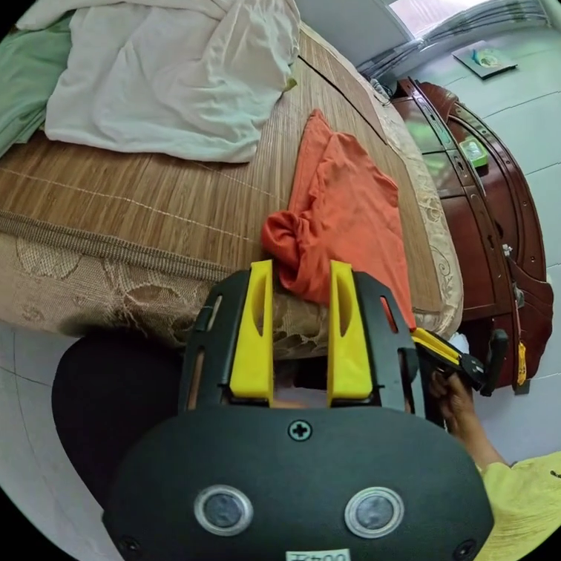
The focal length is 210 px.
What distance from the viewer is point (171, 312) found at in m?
0.16

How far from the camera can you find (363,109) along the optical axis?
2.129 ft

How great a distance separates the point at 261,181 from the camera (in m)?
0.23

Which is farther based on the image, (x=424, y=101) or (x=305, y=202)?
(x=424, y=101)

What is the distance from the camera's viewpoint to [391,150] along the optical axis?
741 millimetres

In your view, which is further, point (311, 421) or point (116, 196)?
point (116, 196)

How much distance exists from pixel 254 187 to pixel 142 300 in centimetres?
16.4

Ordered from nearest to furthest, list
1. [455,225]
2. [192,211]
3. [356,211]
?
[192,211], [356,211], [455,225]

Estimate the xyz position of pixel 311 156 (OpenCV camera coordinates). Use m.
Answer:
(0.046, -0.194, 0.293)

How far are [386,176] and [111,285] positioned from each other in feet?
1.86

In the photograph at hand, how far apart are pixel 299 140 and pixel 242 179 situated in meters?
0.17

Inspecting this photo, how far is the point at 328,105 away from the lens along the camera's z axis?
43.4 centimetres

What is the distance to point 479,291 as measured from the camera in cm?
65.8

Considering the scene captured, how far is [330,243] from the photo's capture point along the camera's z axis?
0.24 m

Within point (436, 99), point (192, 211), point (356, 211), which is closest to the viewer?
point (192, 211)

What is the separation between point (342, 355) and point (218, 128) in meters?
0.24

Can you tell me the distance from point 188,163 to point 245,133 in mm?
79

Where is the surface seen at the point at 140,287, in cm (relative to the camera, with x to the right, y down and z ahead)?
(-10.7, 0.7, 14.2)

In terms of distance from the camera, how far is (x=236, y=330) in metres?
0.08

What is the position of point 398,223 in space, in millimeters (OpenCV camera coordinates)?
(288, -138, 452)

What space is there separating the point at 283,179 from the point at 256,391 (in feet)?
0.84

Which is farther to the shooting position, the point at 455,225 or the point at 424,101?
the point at 424,101

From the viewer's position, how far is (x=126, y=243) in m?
0.13
